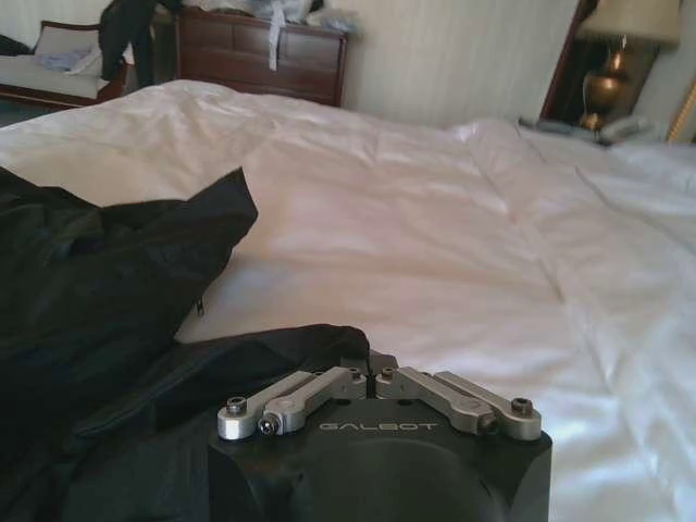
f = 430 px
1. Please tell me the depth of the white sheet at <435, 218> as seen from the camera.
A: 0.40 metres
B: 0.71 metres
B
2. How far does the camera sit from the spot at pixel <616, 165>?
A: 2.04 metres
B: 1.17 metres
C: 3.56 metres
B
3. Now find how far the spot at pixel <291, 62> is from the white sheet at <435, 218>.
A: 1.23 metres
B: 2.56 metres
B
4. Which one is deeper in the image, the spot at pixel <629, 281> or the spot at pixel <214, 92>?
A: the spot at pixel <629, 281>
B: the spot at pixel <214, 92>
B
